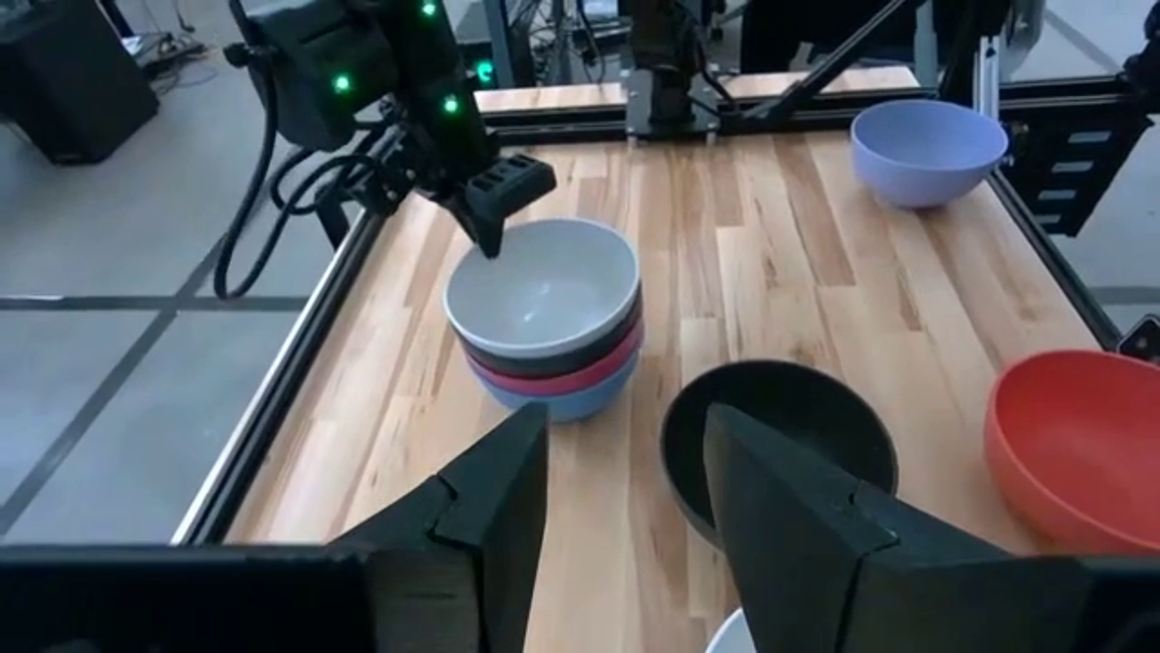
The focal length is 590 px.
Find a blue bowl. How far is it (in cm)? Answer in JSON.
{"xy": [928, 144], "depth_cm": 67.4}
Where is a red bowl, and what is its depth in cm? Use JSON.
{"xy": [1073, 410], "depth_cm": 42.3}
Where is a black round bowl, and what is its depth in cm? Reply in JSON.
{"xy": [783, 392], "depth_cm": 44.7}
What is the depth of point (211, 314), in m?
2.06
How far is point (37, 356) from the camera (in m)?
2.00
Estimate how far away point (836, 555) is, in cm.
6.4
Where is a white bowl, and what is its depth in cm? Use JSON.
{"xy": [533, 302], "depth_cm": 49.7}
